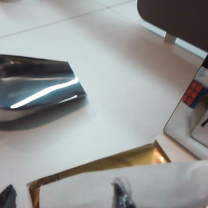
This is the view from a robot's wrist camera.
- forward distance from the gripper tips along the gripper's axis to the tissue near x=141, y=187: 3.9cm
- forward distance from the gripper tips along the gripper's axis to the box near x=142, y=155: 9.9cm
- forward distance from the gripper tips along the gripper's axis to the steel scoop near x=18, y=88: 22.8cm
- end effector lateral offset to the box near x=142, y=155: Right by 5.9cm
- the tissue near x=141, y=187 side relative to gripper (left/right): Right
